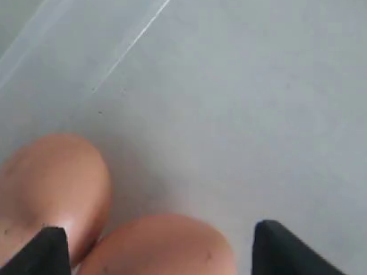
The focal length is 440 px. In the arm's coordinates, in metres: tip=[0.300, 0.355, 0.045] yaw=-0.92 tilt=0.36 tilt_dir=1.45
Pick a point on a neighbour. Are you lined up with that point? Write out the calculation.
Neighbour: at (44, 192)
Where the gripper would land: (173, 236)
Offset right in the image ≈ -0.039 m
Offset up in the image ≈ 0.013 m
Image right, in the arm's axes = (cos(yaw), sin(yaw)) = (cos(-0.92), sin(-0.92)) = (0.606, -0.796)
Image up, in the arm's axes = (-sin(yaw), cos(yaw)) = (0.796, 0.606)
Move = offset right · image right + offset up · image up = -0.039 · (0.606, -0.796) + 0.013 · (0.796, 0.606) = (-0.013, 0.039) m
Target = tip + move = (0.300, 0.355) + (-0.013, 0.039) = (0.287, 0.394) m
Length of the move = √((-0.013)² + 0.039²) = 0.041 m
Lined up (within 0.02 m)? 0.041 ≥ 0.02, so no
